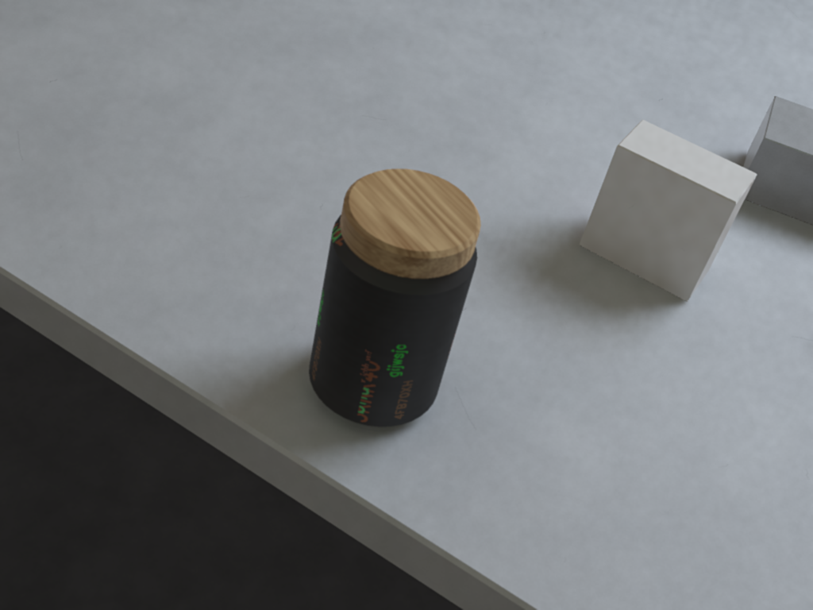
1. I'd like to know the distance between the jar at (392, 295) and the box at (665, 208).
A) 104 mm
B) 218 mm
B) 218 mm
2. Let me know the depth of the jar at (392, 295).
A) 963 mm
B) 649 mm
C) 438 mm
C) 438 mm
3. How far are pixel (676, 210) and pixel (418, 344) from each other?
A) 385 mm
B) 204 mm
B) 204 mm
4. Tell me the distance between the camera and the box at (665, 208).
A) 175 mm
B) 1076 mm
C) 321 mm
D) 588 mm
D) 588 mm
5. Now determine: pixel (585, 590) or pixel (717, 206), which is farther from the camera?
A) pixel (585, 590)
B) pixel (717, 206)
B) pixel (717, 206)
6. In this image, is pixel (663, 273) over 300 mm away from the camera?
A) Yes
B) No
A) Yes
